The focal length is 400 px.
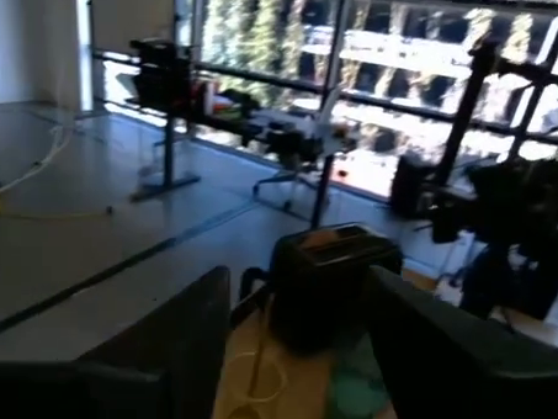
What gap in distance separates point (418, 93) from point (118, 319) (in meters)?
2.690

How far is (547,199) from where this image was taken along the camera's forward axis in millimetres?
547

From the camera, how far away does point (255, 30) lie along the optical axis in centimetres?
358.3

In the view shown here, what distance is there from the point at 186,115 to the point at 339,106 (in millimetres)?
1498

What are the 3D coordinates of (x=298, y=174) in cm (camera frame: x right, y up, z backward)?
(17.4, 31.7, -363.7)

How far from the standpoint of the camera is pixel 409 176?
332.7 centimetres

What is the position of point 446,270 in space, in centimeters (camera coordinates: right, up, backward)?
(41.9, -15.3, -101.8)

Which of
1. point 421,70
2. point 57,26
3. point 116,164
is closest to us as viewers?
point 421,70

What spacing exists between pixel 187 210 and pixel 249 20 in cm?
183.3

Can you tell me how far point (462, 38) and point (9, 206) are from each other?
3.450 metres

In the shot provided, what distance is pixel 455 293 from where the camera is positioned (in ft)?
2.994

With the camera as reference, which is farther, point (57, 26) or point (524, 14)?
point (57, 26)

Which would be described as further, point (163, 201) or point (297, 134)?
point (163, 201)

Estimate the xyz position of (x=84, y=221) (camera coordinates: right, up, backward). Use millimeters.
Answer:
(-1365, -82, -2718)

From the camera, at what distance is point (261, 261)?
257.0 centimetres

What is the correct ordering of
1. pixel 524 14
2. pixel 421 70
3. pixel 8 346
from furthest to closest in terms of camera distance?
pixel 421 70
pixel 524 14
pixel 8 346

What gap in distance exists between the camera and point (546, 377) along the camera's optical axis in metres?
0.049

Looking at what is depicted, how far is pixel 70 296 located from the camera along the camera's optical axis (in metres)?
2.020

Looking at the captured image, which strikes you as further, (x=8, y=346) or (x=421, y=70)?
(x=421, y=70)

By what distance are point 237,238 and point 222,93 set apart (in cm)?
103.6

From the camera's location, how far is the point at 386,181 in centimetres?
352.5

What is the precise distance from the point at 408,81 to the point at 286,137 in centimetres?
147.2

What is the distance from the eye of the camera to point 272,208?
3302 mm
